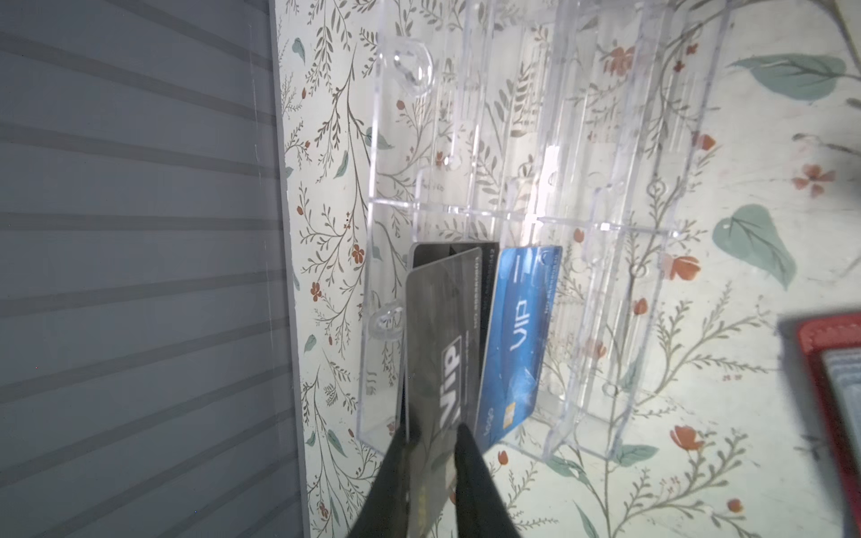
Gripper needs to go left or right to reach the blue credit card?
That's right.
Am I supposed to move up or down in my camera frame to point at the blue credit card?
Up, in the camera frame.
